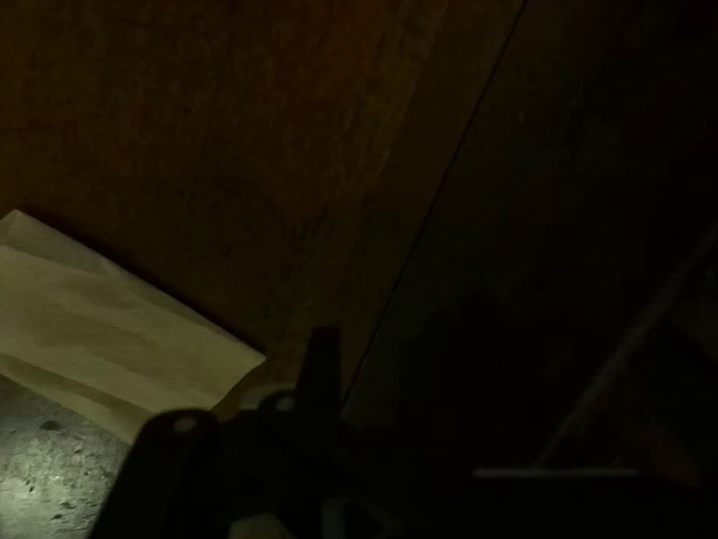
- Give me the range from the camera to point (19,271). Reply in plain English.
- The distance from the camera to point (19,271) is 12.8 inches.
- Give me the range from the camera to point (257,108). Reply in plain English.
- The distance from the camera to point (257,108) is 11.9 inches.
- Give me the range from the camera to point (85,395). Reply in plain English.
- The distance from the camera to point (85,395) is 15.5 inches.
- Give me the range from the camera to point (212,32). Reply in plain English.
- The distance from the camera to point (212,32) is 11.0 inches.
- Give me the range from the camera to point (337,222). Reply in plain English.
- The distance from the camera to point (337,222) is 13.8 inches.
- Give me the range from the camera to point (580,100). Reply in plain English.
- The distance from the camera to point (580,100) is 13.2 inches.
